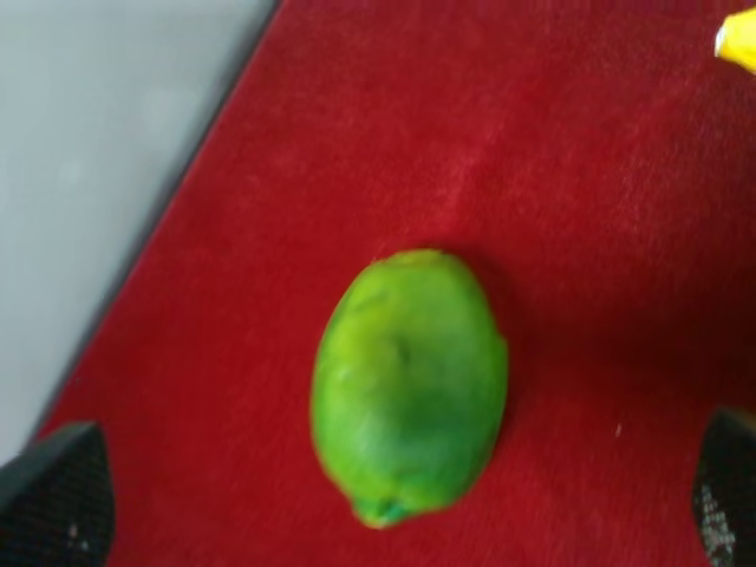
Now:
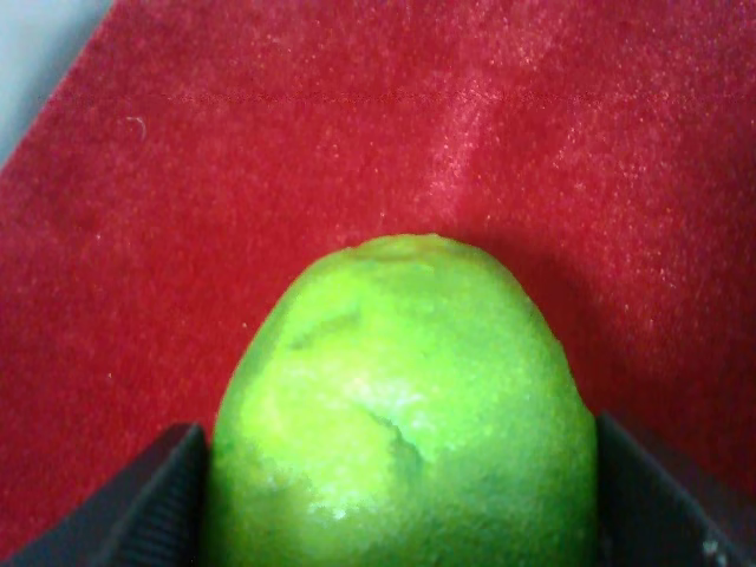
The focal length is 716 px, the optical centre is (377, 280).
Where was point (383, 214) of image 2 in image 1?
[406, 230]
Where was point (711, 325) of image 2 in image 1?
[594, 287]
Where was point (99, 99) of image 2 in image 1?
[226, 165]
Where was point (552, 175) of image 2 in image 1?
[505, 204]
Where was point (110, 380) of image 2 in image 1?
[250, 336]
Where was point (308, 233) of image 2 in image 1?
[362, 243]
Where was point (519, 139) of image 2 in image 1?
[485, 183]
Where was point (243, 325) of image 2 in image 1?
[327, 300]
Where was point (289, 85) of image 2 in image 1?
[345, 153]
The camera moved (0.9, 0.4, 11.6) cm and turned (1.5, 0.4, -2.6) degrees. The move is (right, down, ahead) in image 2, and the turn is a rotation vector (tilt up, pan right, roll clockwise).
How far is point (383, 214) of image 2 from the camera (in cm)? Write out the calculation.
In image 1: (406, 230)
Lens distortion: small
Without the rotation = (406, 230) rotated by (-1.5, -0.4, 2.6) degrees = (403, 250)
Disparity in y = 250 - 214 = 36 px
Pixels from centre = 250 - 280 = -30 px
Depth = (focal length · move down - pixels from centre · move ahead) / disparity = (716 · 0.4 - (-30) · 11.6) / 36 = (286.4 - (-348)) / 36 = 634.4 / 36 = 17.6 cm
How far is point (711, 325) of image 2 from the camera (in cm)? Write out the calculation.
In image 1: (594, 287)
Lens distortion: small
Without the rotation = (594, 287) rotated by (-1.5, -0.4, 2.6) degrees = (588, 315)
Disparity in x = 588 - 711 = -123 px
Pixels from centre = 588 - 377 = 211 px
Depth = (focal length · move right - pixels from centre · move ahead) / disparity = (716 · 0.9 - 211 · 11.6) / (-123) = (644.4 - 2447.6) / (-123) = -1803.2 / (-123) = 14.7 cm
